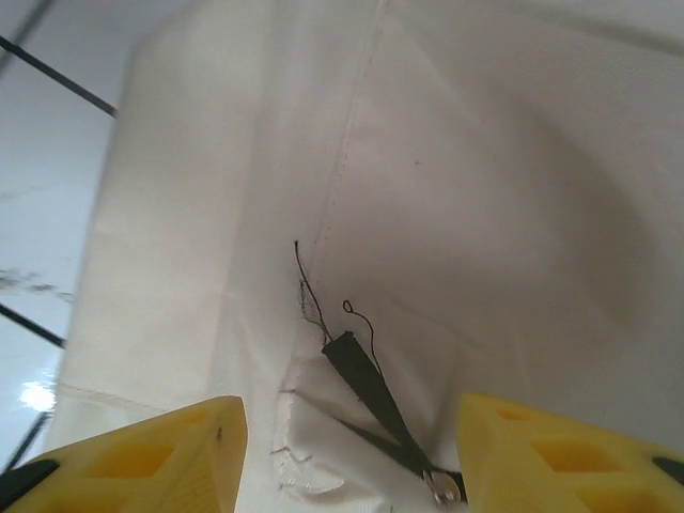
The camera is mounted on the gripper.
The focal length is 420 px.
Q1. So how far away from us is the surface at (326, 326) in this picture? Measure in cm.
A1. 14.9 centimetres

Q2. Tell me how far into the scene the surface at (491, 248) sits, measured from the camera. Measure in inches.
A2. 5.8 inches

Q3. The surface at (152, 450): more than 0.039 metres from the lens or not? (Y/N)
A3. Y

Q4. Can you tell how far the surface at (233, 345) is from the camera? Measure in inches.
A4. 6.1 inches

